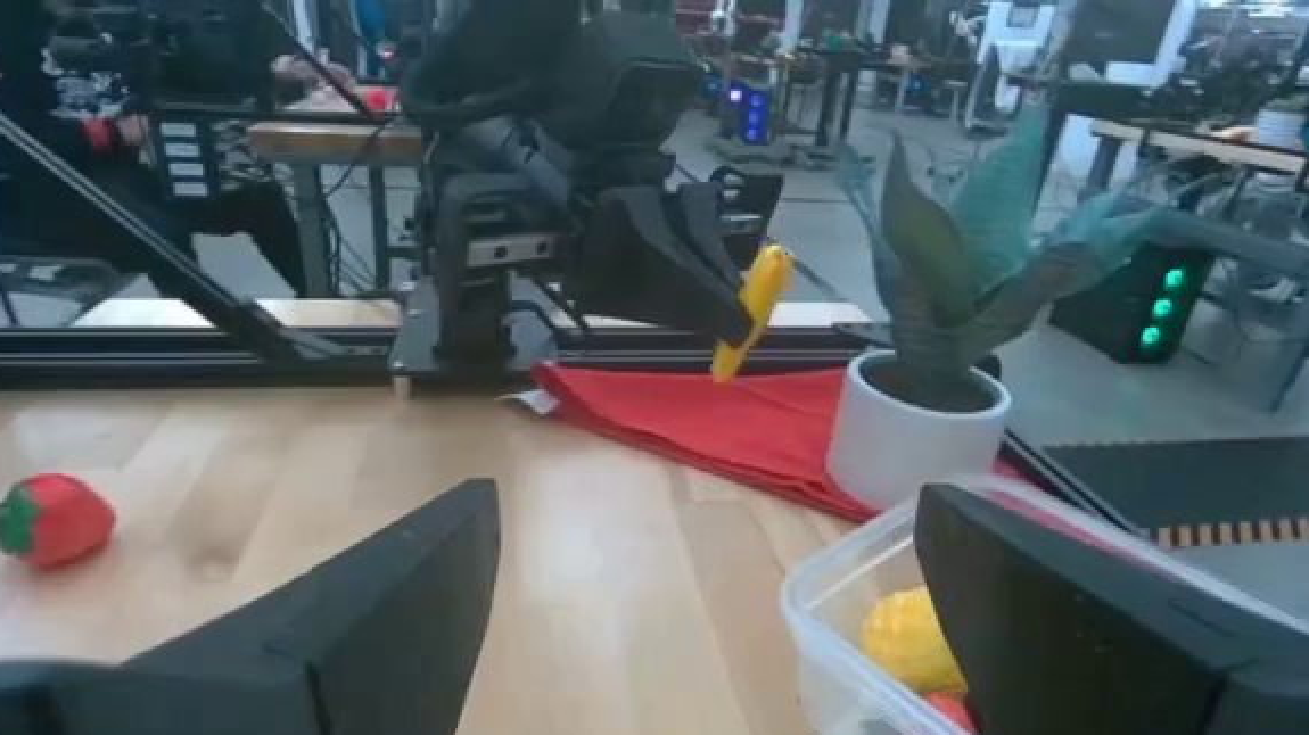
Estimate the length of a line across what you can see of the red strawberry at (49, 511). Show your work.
True size ≈ 4.4 cm
Opposite edges: (38, 477), (66, 561)
Size in the image = √((66 − 38)² + (561 − 477)²) = 89 px
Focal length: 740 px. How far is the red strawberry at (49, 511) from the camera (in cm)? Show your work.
Distance = focal length × true size ÷ size in the image = 740 × 4.4 ÷ 89 = 36.6 cm
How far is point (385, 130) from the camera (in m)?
1.628
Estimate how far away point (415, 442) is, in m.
0.499
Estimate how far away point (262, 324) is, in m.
0.541
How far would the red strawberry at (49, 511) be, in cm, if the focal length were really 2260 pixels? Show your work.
Distance = focal length × true size ÷ size in the image = 2260 × 4.4 ÷ 89 = 111.7 cm
